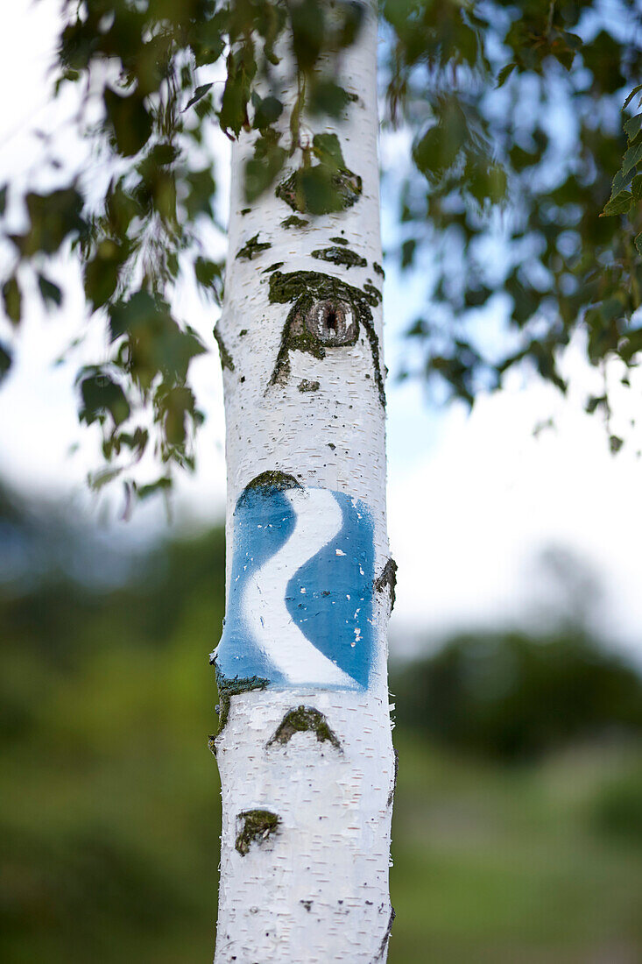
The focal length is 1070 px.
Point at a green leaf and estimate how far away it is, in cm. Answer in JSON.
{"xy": [152, 339], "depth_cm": 67.3}
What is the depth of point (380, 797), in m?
0.745
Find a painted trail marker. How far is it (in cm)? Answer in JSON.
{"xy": [299, 590], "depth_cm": 77.0}
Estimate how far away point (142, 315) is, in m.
0.686
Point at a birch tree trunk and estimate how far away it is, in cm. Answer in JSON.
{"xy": [307, 567], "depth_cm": 77.5}
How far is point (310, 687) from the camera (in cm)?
75.0
